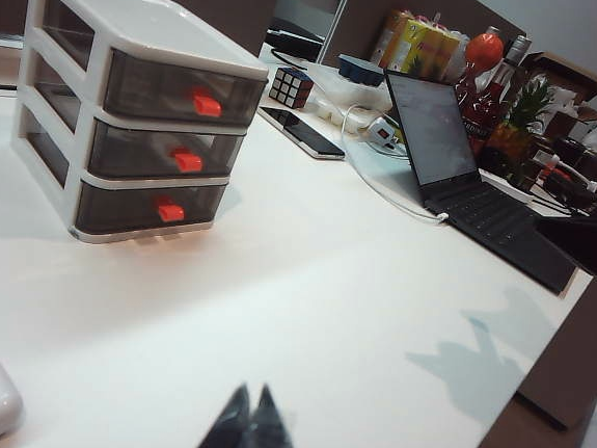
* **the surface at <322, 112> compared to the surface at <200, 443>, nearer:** surface at <200, 443>
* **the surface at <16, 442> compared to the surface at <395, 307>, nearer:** surface at <16, 442>
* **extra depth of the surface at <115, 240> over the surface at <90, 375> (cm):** 11
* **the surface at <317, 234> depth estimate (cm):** 52
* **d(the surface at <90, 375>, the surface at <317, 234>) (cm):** 30
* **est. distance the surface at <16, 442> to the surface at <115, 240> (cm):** 18
